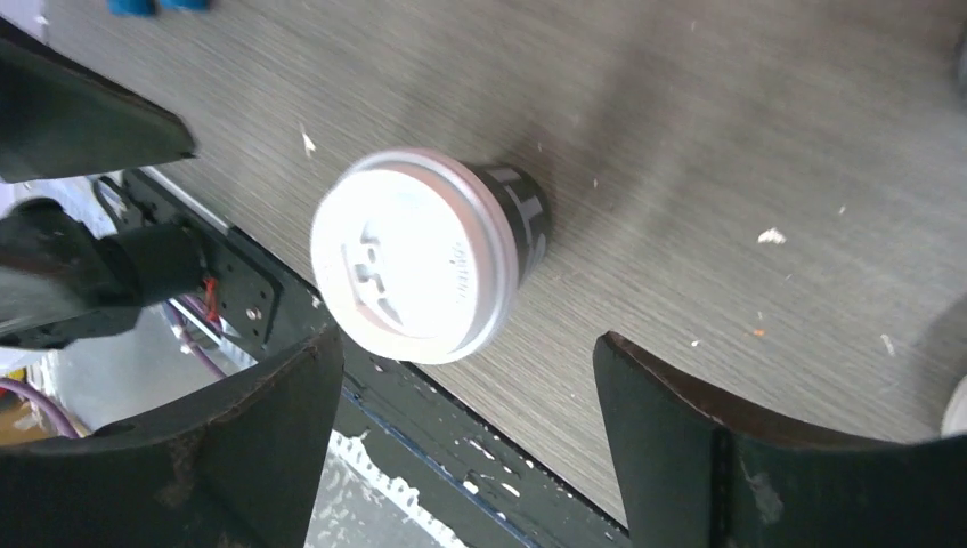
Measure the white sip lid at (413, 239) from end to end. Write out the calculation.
True size ~ 8.3 cm
Endpoints: (413, 150), (413, 361)
Size in pixels = 361 - 150 = 211 px
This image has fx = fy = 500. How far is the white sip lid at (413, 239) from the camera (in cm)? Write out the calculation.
Distance = focal length * true size / size in pixels = 500 * 8.3 / 211 = 19.7 cm
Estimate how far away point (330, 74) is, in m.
0.307
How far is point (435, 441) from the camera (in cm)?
36.1
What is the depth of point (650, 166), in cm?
23.3
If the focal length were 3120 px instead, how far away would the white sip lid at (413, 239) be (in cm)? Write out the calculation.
Distance = focal length * true size / size in pixels = 3120 * 8.3 / 211 = 122.7 cm
